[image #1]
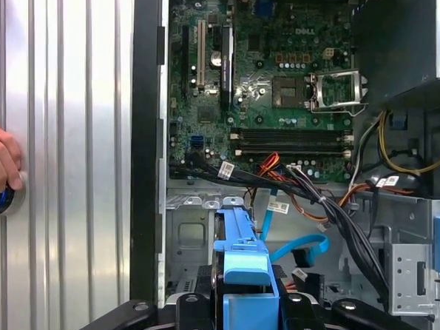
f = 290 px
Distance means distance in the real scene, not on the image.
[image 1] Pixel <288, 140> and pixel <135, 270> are 24.7 centimeters apart.
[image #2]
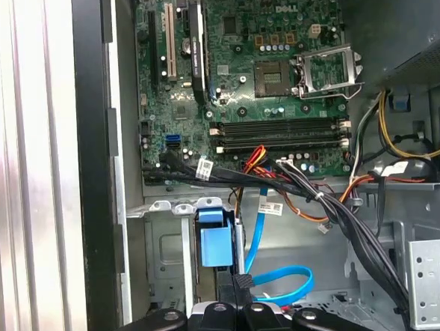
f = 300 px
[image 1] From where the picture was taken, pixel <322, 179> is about 39.1 centimeters away.
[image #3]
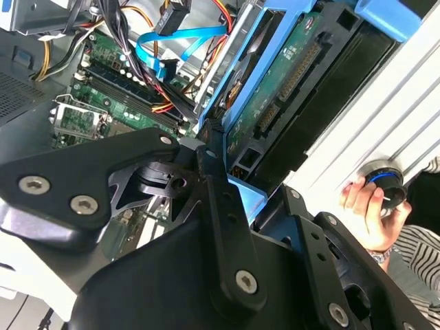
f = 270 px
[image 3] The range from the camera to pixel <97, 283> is 5.4 centimeters.
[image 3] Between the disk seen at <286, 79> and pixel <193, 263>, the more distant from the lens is the disk seen at <286, 79>.
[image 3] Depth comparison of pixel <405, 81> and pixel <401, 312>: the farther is pixel <405, 81>.
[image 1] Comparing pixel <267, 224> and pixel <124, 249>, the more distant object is pixel <124, 249>.
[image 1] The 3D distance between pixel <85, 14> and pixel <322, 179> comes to 39.7 centimeters.
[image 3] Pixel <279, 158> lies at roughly 12.3 centimeters from the camera.
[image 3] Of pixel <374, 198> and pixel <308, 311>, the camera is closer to pixel <308, 311>.
